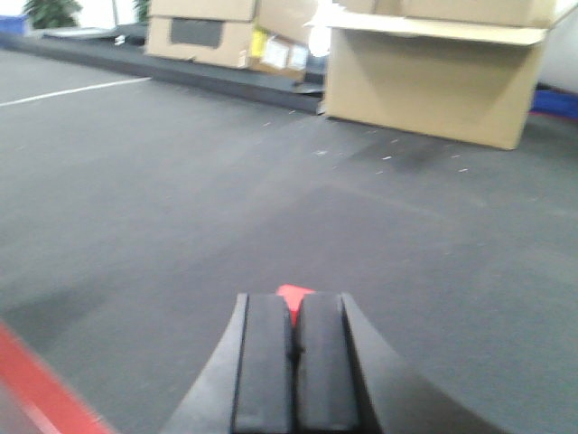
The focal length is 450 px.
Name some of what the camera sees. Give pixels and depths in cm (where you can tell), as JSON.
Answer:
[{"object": "red strip", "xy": [45, 390], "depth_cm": 38.2}, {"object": "magnetic block", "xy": [293, 297]}]

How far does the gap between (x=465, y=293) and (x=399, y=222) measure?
0.167 metres

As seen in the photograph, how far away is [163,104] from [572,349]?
1.062m

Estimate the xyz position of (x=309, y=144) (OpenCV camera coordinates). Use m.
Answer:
(0.043, -0.123, 0.950)

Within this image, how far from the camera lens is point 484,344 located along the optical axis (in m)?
0.433

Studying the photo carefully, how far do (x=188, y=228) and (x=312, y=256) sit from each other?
7.27 inches

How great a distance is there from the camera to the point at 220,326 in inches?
17.82

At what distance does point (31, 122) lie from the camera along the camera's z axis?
103.6 centimetres

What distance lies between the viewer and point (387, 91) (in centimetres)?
100.7

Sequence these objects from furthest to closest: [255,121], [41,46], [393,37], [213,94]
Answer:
[41,46] → [213,94] → [255,121] → [393,37]

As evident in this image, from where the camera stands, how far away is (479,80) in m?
0.915

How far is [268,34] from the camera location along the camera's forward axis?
48.89 inches

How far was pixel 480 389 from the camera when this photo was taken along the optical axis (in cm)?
38.7

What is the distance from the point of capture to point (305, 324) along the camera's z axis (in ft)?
0.337

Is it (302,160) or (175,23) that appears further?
(175,23)

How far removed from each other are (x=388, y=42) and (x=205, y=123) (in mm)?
453

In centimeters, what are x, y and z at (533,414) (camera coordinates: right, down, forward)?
(19.8, 17.3, 36.4)

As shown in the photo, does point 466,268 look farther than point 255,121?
No
